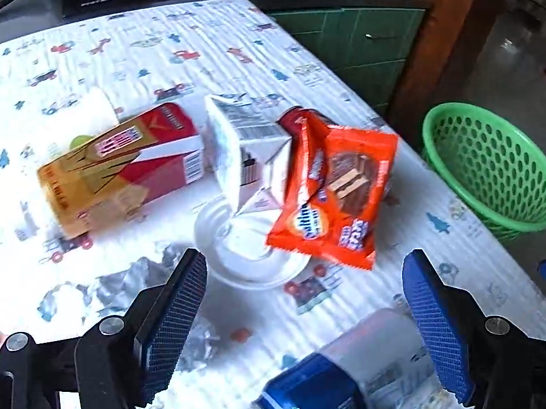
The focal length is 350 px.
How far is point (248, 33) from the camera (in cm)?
55.8
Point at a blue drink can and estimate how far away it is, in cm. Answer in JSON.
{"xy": [338, 392], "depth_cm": 16.2}
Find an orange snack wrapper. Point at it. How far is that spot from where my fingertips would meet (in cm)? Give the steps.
Where the fingertips would meet: pixel (304, 256), depth ≈ 13.1 cm
Orange snack wrapper: pixel (341, 168), depth ≈ 27.4 cm
Forward = object depth − fingertip depth = 27.4 − 13.1 = 14.3 cm
Right of the fingertips ≈ 2.9 cm
Down from the fingertips ≈ -3.2 cm
Distance = √(forward² + right² + down²) = √(14.3² + 2.9² + (-3.2)²) = 14.9 cm
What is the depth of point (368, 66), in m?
1.153
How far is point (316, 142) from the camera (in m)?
0.274
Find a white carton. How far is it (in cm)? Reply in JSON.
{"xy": [249, 148], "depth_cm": 24.6}
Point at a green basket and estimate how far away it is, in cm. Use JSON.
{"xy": [497, 170], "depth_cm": 61.2}
